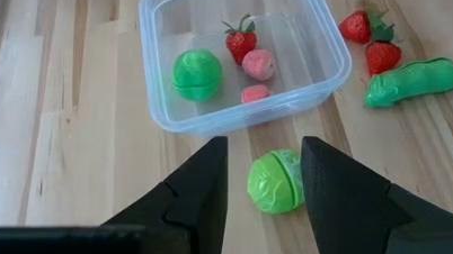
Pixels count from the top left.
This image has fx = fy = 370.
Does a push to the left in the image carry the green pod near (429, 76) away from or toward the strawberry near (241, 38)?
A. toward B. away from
A
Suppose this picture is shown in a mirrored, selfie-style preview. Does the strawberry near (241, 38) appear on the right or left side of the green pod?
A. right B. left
A
